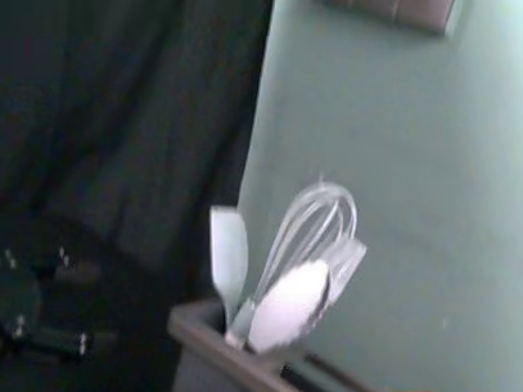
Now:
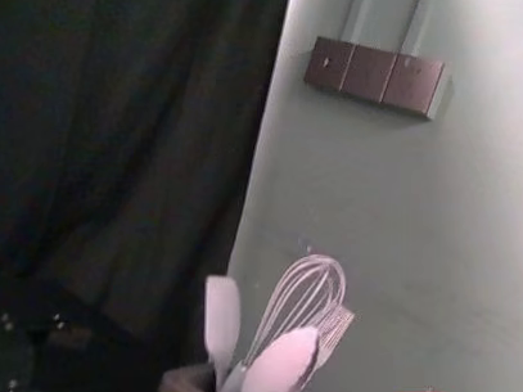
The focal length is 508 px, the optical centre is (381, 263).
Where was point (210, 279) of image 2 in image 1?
[215, 213]
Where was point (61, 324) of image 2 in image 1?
[66, 259]
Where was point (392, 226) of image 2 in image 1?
[406, 154]
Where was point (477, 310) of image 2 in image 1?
[493, 241]
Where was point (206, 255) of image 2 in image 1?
[216, 183]
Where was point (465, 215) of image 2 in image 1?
[484, 141]
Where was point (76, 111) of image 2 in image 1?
[68, 31]
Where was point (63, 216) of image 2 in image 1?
[66, 146]
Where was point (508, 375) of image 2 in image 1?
out of view
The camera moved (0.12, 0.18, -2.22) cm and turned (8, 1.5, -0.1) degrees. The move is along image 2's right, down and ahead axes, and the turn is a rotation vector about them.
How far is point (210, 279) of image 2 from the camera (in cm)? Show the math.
Match in image 1: (215, 213)
Lens distortion: small
With the camera's turn undone = (215, 213) rotated by (-8, -1.5, 0.1) degrees = (201, 284)
Parallax in x = 201 − 210 = -9 px, too small to triangulate
Depth by eye ≈ 36.9 cm
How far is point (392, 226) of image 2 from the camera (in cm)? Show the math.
Match in image 1: (406, 154)
Lens distortion: small
With the camera's turn undone = (406, 154) rotated by (-8, -1.5, 0.1) degrees = (392, 227)
Parallax in y = 227 − 226 = 1 px, too small to triangulate
Depth by eye ≈ 89.7 cm
